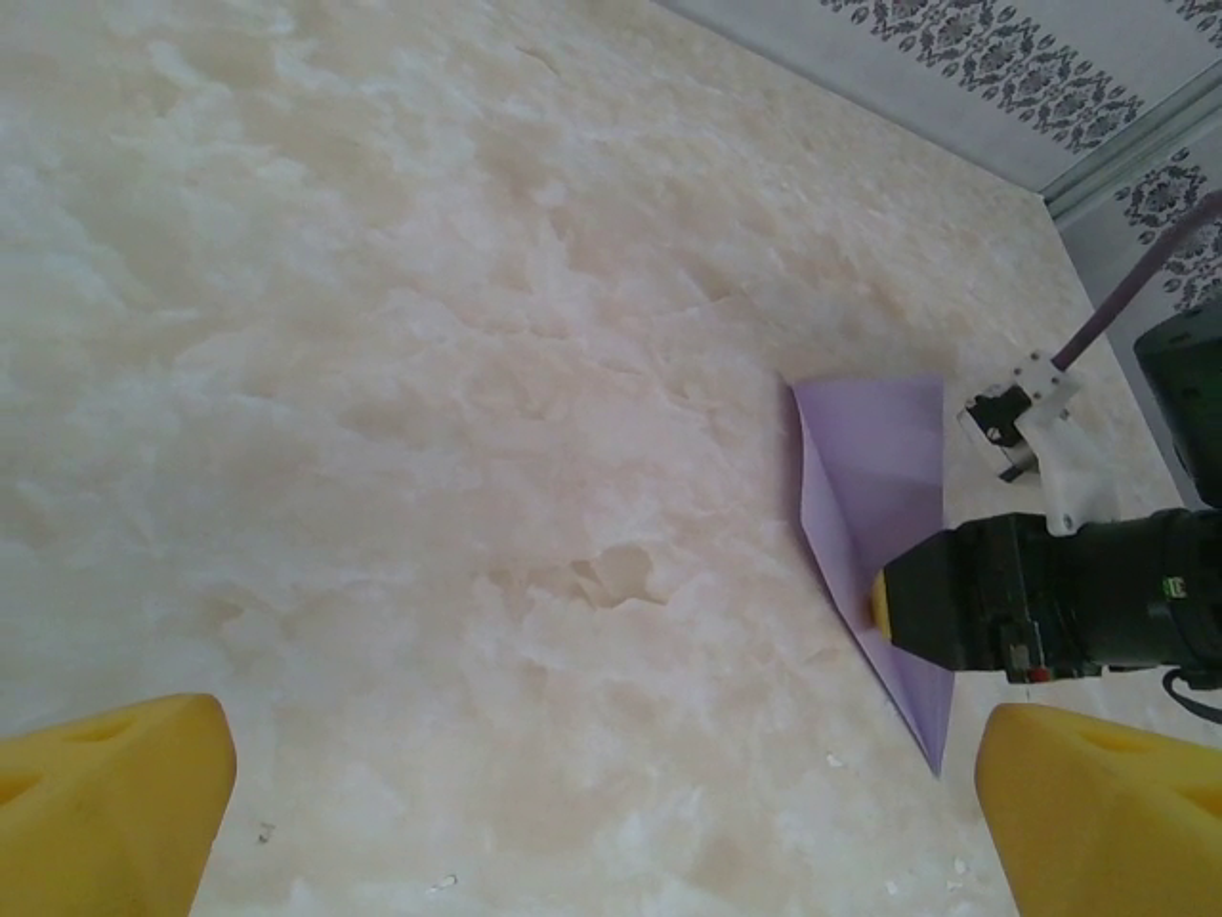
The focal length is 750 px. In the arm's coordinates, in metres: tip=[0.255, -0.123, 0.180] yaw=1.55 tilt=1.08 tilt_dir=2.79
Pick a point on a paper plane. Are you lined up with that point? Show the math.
Paper plane: at (869, 469)
Going straight down, the gripper lands at: (303, 828)
Gap right in the picture ≈ 0.267 m
Gap up in the picture ≈ 0.194 m
Picture right, in the arm's axes = (cos(yaw), sin(yaw)) = (cos(1.55), sin(1.55)) = (0.021, 1.000)
Picture up, in the arm's axes = (-sin(yaw), cos(yaw)) = (-1.000, 0.021)
Move = gap right × picture right + gap up × picture up = 0.267 × (0.021, 1.000) + 0.194 × (-1.000, 0.021) = (-0.188, 0.271) m
New position = tip + move = (0.255, -0.123) + (-0.188, 0.271) = (0.067, 0.148) m
Length of the move = √((-0.188)² + 0.271²) = 0.330 m
Lined up (within 0.02 m)? 0.330 ≥ 0.02, so no
